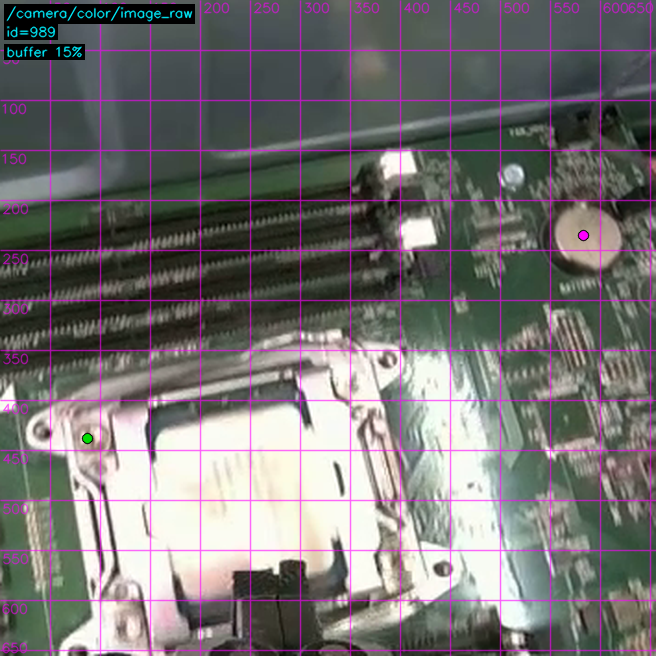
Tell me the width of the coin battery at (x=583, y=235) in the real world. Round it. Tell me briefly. Around 1 inch, I'd say.
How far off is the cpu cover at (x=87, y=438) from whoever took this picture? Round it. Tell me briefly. That's 7 inches.
